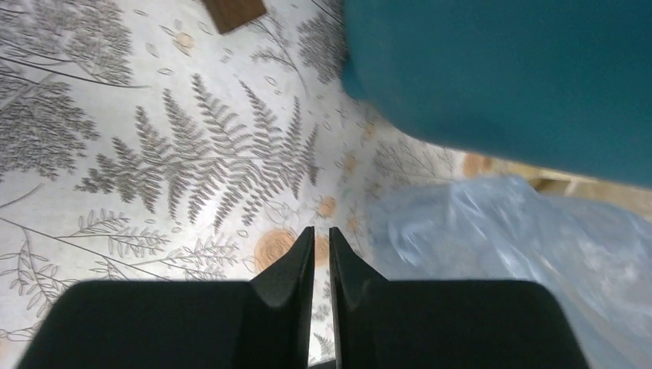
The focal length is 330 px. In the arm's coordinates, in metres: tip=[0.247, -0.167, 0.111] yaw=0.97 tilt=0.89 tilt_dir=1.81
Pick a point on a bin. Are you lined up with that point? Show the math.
Bin: at (500, 68)
Spot straight below the gripper: (230, 186)
Error right in the picture ≈ 0.080 m
Error up in the picture ≈ 0.071 m
Picture right, in the arm's axes = (cos(yaw), sin(yaw)) = (cos(0.97), sin(0.97)) = (0.565, 0.825)
Picture up, in the arm's axes = (-sin(yaw), cos(yaw)) = (-0.825, 0.565)
Move = error right · picture right + error up · picture up = 0.080 · (0.565, 0.825) + 0.071 · (-0.825, 0.565) = (-0.013, 0.106) m
Target = tip + move = (0.247, -0.167) + (-0.013, 0.106) = (0.234, -0.061) m
Length of the move = √((-0.013)² + 0.106²) = 0.107 m
Lined up (within 0.02 m)? 0.107 ≥ 0.02, so no
